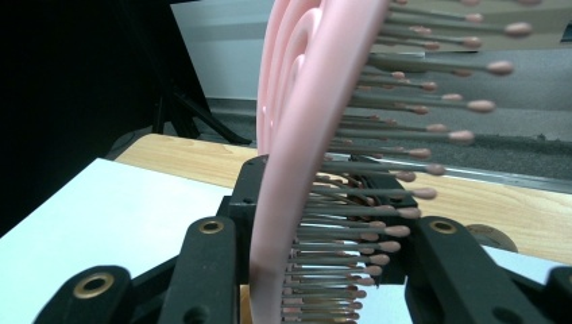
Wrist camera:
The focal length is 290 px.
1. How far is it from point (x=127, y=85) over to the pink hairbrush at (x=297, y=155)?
150.0 cm
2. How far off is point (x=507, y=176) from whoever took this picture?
105.6 cm
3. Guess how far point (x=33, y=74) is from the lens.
98.8 cm
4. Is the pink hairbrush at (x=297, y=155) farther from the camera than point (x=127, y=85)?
No
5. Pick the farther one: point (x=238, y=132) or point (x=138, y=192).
Point (x=238, y=132)
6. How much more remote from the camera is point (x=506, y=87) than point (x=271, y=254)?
136.5 cm
